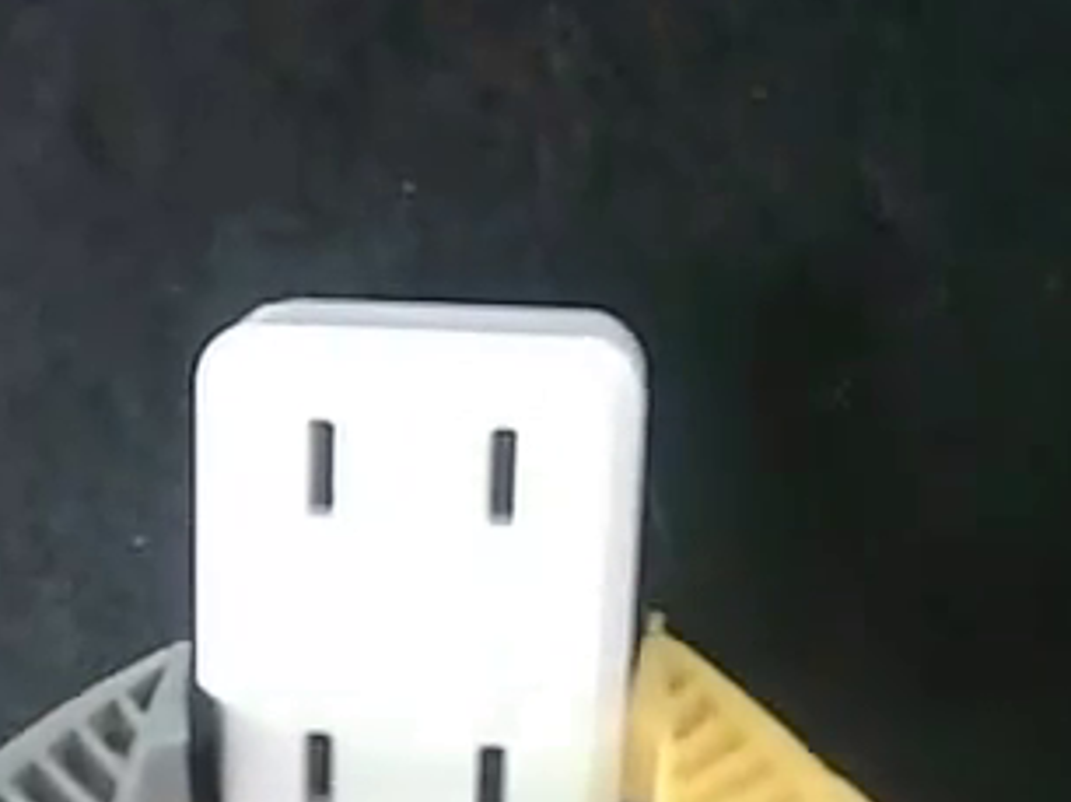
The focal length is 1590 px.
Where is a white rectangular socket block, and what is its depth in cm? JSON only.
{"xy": [418, 471], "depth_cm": 10.8}
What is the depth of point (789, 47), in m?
0.124
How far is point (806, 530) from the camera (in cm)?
12.9
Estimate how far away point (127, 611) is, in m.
0.142
